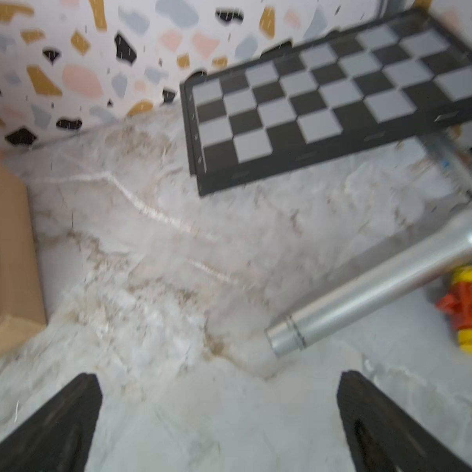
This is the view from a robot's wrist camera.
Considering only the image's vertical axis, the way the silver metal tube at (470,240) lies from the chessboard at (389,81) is down.
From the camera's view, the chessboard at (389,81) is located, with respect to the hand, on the right.
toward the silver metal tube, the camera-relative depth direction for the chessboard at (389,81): closer
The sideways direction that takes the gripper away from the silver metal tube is left.
